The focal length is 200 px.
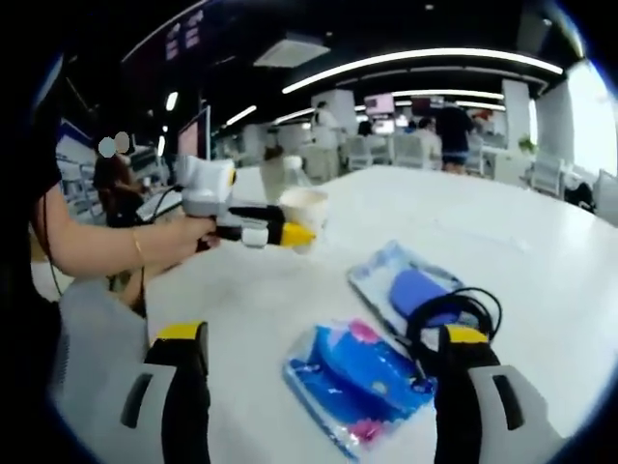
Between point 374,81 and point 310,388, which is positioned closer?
point 310,388

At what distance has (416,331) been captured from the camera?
0.181 metres

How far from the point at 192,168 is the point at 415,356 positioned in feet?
1.002

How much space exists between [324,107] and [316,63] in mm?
1506

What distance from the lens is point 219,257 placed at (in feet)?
1.414

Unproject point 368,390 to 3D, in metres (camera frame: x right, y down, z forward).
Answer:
(0.041, 0.126, 0.130)

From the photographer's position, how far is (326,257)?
37.0cm

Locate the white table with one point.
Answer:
[502, 232]

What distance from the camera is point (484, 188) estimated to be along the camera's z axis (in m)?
0.582

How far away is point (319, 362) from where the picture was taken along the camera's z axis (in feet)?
0.575

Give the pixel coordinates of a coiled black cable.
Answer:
(459, 307)

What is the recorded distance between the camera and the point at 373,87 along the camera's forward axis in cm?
397.1

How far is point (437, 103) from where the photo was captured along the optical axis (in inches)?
87.54

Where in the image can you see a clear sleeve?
(406, 285)

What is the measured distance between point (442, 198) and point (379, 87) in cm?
502.3

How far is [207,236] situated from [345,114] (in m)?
5.307

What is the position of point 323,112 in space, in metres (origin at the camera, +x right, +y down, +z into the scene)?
(0.087, -2.070, 3.003)

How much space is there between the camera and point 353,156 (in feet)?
10.377

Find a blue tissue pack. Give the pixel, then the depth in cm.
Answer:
[355,382], 14.0 cm

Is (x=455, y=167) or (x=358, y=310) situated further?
(x=455, y=167)

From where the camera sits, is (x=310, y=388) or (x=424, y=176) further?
(x=424, y=176)
